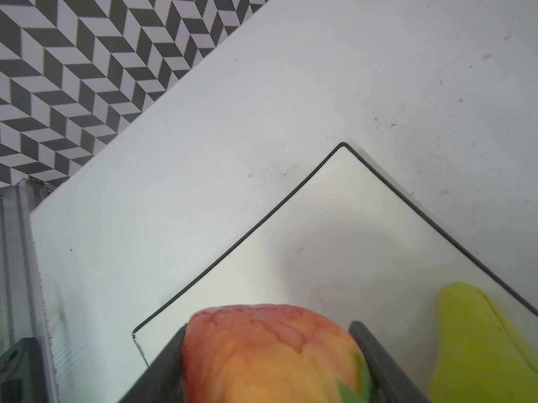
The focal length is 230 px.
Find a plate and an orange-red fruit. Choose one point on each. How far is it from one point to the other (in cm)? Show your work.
Plate: pixel (356, 223), depth ≈ 17.5 cm
Orange-red fruit: pixel (268, 349), depth ≈ 6.5 cm
Gap in the image plane ≈ 7.9 cm
Depth gap = 17.5 - 6.5 = 11.0 cm
Total distance = √(gap in the image plane² + depth gap²) = √(7.9² + 11.0²) = 13.5 cm
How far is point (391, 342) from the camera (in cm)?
14.4
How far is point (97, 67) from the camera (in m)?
0.292
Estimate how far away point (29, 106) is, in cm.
27.9
